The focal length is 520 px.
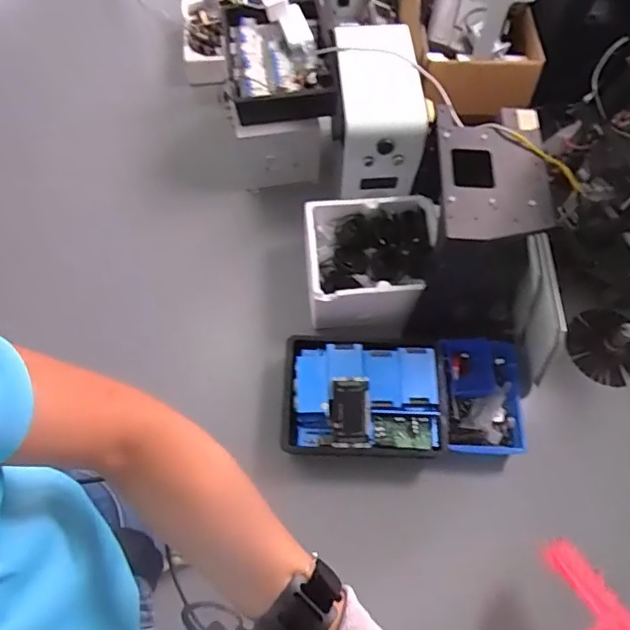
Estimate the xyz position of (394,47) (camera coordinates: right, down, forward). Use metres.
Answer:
(0.224, -0.757, 1.467)

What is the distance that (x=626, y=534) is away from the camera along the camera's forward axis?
61.06 inches

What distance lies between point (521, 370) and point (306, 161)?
877mm

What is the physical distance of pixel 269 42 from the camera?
153.5 centimetres

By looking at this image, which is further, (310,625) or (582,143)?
(582,143)

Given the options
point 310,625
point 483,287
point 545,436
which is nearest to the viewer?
point 310,625

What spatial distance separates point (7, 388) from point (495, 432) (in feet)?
3.96

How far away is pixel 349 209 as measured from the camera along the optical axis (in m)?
1.44

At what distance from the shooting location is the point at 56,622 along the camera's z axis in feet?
0.94

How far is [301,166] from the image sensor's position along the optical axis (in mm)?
1605

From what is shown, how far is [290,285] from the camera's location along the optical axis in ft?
5.63

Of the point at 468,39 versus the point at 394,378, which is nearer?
the point at 394,378

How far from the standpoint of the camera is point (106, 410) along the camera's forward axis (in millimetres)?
328

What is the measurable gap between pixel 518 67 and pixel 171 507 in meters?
1.55

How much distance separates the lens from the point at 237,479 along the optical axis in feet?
1.15

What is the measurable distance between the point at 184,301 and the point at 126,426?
1.47 m

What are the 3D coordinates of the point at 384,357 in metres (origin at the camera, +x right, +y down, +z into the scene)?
(0.175, 0.108, 1.309)

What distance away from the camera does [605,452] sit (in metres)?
1.50

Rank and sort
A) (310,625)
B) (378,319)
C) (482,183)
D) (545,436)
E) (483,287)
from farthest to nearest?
1. (545,436)
2. (378,319)
3. (483,287)
4. (482,183)
5. (310,625)

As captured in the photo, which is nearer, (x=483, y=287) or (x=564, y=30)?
(x=483, y=287)

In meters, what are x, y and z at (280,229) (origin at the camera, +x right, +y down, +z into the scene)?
(-0.110, -0.271, 1.650)

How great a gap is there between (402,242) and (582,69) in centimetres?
78.2

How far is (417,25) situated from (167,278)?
1.10 meters
